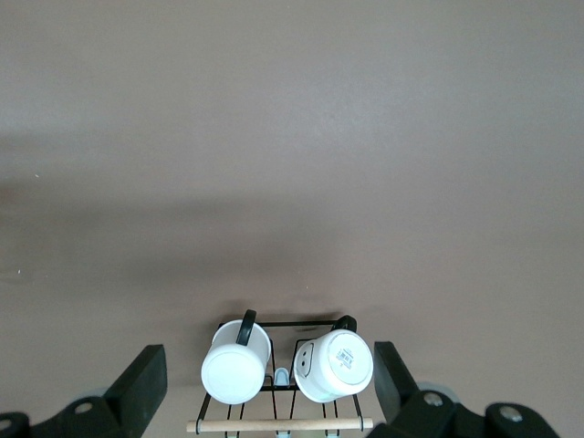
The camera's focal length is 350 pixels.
### I'd like the distance from the camera to the cup near column 238, row 356. A rough figure will do. Answer in a sentence.
It's about 19 inches away.

### How should I move — left/right, up/down — so the gripper aims at the cup near column 238, row 356? A rough figure will do. Reply in plain English.
2 inches to the left and 6 inches down to line up with the cup near column 238, row 356.

